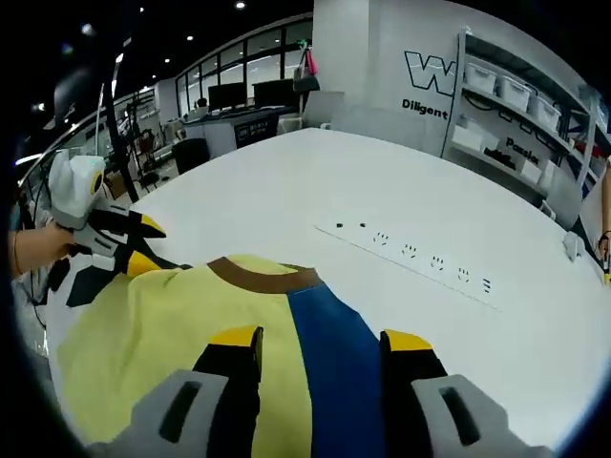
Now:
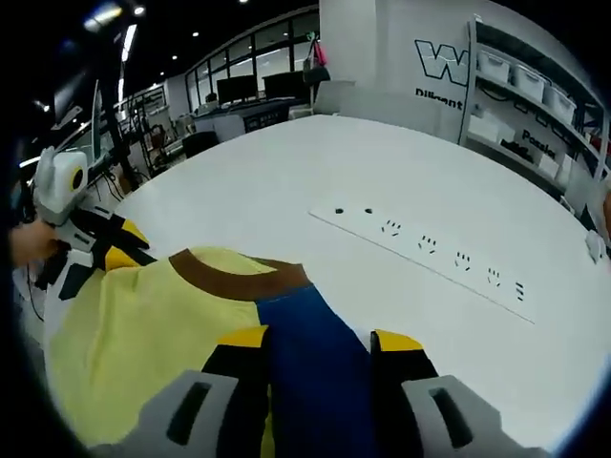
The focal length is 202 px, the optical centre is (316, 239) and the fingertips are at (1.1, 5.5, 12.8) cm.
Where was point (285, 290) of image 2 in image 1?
[306, 286]
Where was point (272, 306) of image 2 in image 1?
[298, 298]
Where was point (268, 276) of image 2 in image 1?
[293, 275]
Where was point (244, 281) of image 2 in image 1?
[275, 280]
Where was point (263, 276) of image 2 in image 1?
[289, 275]
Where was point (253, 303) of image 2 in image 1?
[285, 295]
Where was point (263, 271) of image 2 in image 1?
[288, 272]
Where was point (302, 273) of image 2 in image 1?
[315, 274]
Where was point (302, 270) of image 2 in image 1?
[315, 272]
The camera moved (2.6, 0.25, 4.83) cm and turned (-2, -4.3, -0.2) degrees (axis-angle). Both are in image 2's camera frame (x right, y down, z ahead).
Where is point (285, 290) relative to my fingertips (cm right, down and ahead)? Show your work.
In image 1: (306, 286)
Lens distortion: small
Corrected for the turn = (306, 286) rotated by (2, 4.3, 0.2) degrees = (321, 279)
Parallax in x = 321 - 285 = 36 px
Pixels from centre = 321 - 316 = 5 px
Depth = (focal length * move right - pixels from centre * move ahead) / parallax = (202 * 2.6 - 5 * 4.83) / 36 = (525.2 - 24.15) / 36 = 501.05 / 36 = 13.9 cm
Right of the camera = (x - centre x) * depth / focal length = (285 - 316) * 13.9 / 202 = -2.1 cm
Down from the camera = (y - centre y) * depth / focal length = (290 - 239) * 13.9 / 202 = 3.5 cm
Offset = (right, down, depth) - fingertips = (-2.1, 3.5, 13.9) - (1.1, 5.5, 12.8) = (-3.2, -2.0, 1.1) cm
Would closing now pinch that exact spot? no
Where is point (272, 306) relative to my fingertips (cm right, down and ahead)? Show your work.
In image 1: (298, 298)
Lens distortion: small
Corrected for the turn = (298, 298) rotated by (2, 4.3, 0.2) degrees = (313, 290)
Parallax in x = 313 - 272 = 41 px
Pixels from centre = 313 - 316 = -3 px
Depth = (focal length * move right - pixels from centre * move ahead) / parallax = (202 * 2.6 - (-3) * 4.83) / 41 = (525.2 - (-14.49)) / 41 = 539.69 / 41 = 13.2 cm
Right of the camera ~ -3.1 cm
Down from the camera ~ 4.6 cm
Offset = (right, down, depth) - fingertips = (-3.1, 4.6, 13.2) - (1.1, 5.5, 12.8) = (-4.2, -0.9, 0.4) cm
Would closing now pinch that exact spot? maybe
